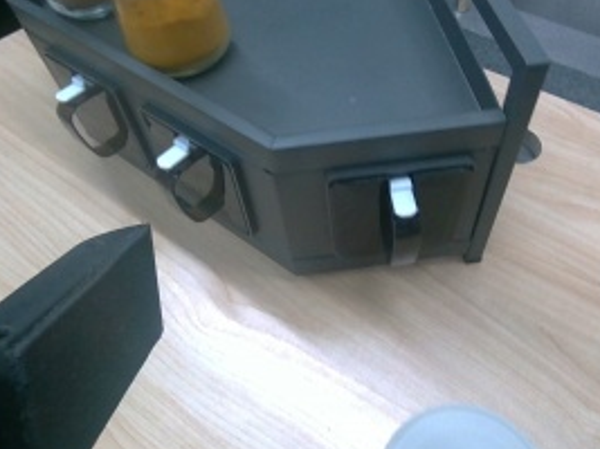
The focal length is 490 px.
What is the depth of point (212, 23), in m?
0.287
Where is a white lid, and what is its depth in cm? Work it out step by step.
Pixel: (455, 441)
Endpoints: (389, 442), (529, 442)
Apparent span = 529 - 389 = 140 px
Real span ≈ 4.5 cm
Depth = focal length · real span / apparent span = 490 · 4.5 / 140 = 15.8 cm
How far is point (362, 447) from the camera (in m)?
0.279
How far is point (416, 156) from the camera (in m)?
0.257
